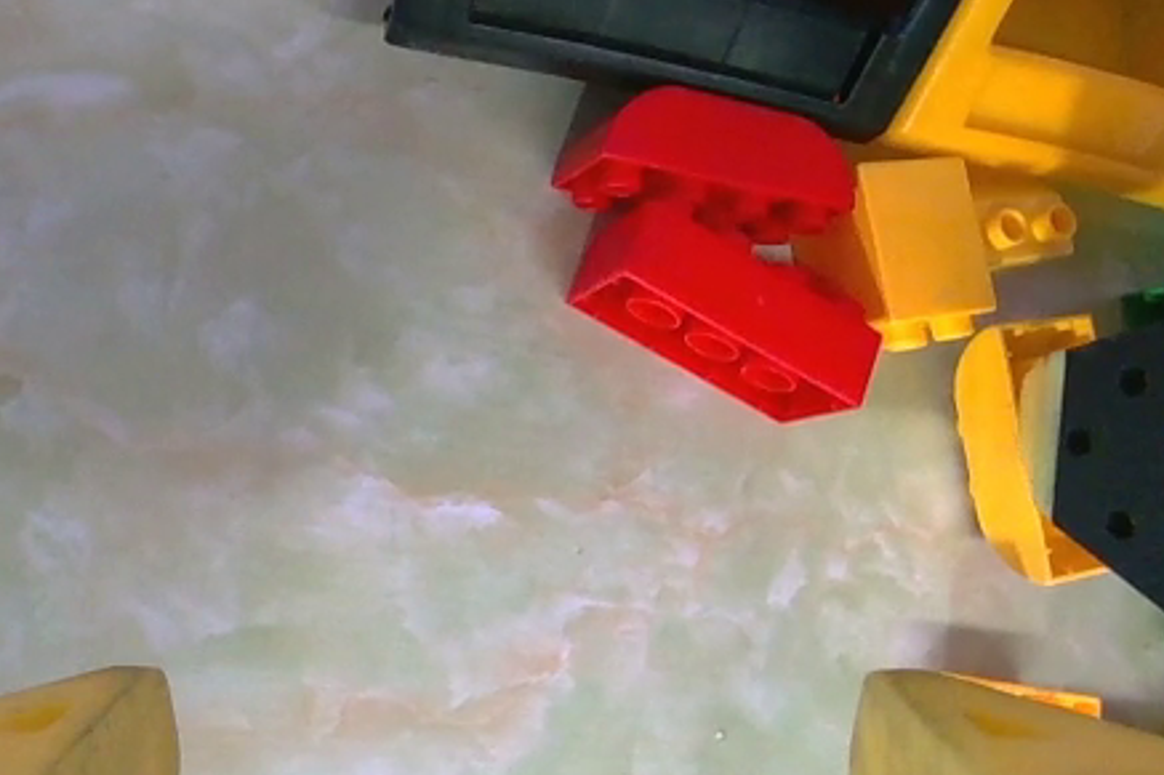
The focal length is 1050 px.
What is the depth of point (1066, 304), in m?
0.298
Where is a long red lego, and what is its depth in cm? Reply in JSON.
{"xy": [757, 171], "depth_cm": 23.3}
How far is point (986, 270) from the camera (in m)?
0.250
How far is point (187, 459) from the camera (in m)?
0.213
